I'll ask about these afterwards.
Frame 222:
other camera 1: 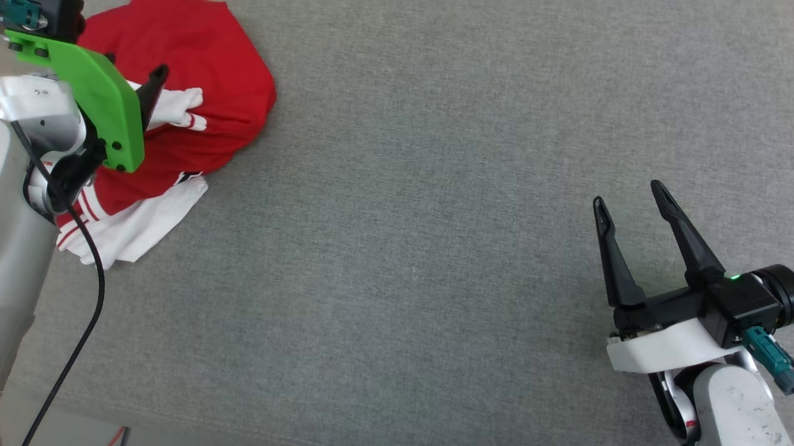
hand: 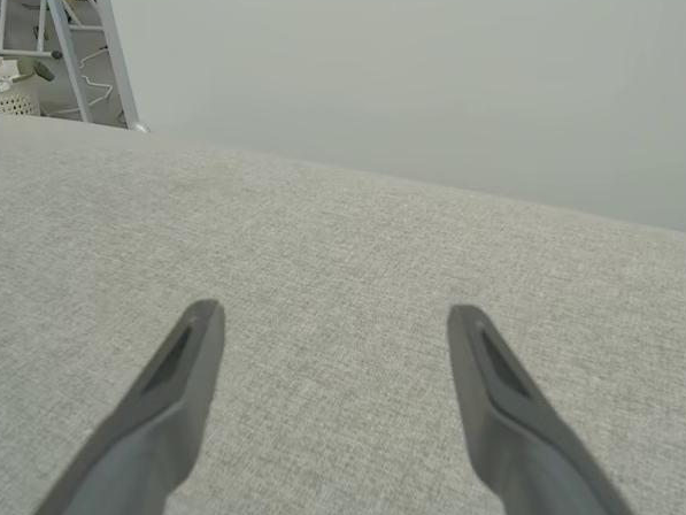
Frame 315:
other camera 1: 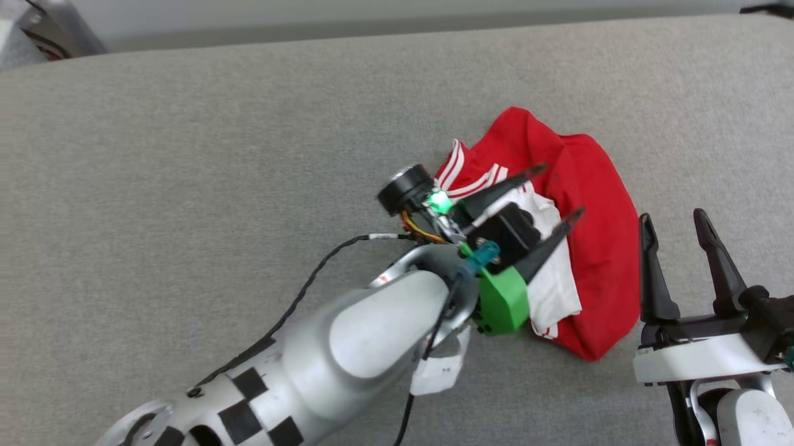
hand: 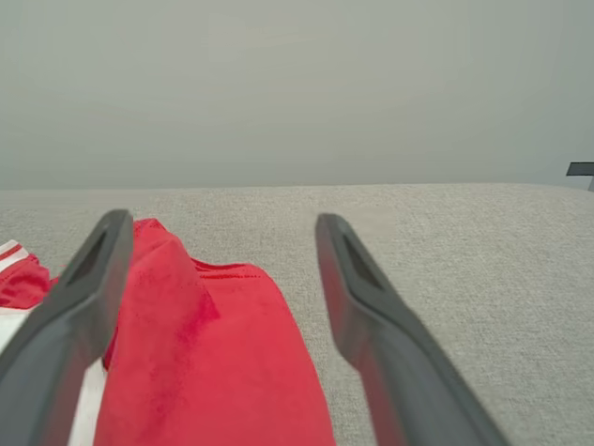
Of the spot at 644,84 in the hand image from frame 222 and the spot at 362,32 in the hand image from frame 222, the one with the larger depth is the spot at 362,32 in the hand image from frame 222.
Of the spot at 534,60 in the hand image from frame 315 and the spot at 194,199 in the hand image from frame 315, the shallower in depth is the spot at 194,199 in the hand image from frame 315.
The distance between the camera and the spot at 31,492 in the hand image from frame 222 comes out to 15.9 cm.
